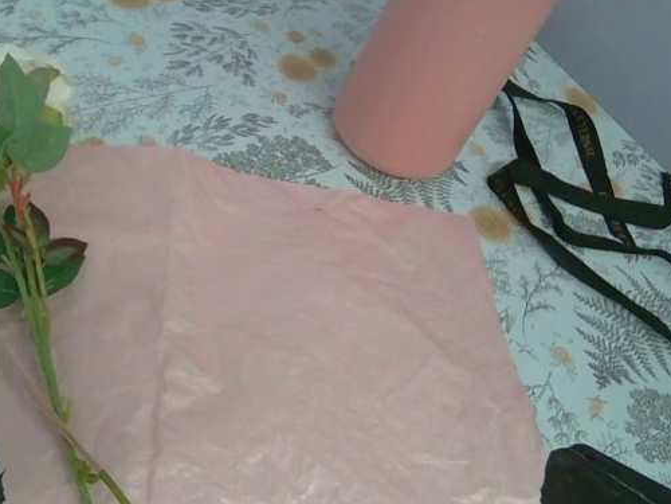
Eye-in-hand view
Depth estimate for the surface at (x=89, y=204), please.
Around 39.4 centimeters.
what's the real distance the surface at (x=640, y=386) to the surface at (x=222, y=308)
Around 34.3 centimeters.
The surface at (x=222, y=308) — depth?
Around 39.0 centimeters.
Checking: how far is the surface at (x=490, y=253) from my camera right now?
Around 52.4 centimeters.
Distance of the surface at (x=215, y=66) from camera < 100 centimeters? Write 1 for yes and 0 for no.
1
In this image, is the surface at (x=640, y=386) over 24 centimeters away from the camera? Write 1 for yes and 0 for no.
1
